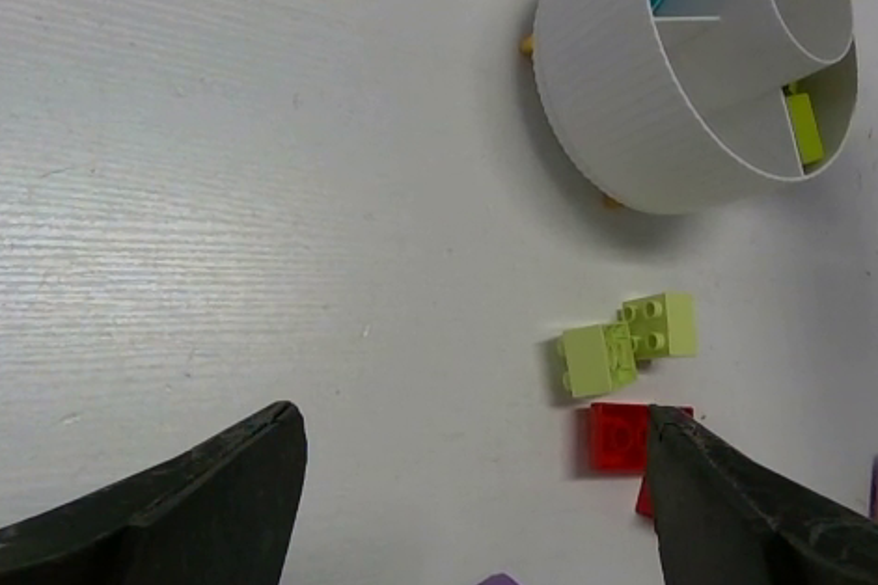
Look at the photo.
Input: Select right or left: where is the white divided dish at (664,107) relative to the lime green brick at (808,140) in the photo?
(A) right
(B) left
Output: (B) left
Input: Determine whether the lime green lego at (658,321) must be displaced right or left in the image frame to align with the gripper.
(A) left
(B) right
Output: (A) left
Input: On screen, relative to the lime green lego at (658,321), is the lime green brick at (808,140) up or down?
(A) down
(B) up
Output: (B) up
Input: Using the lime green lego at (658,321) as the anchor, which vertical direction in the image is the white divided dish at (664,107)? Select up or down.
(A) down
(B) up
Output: (B) up
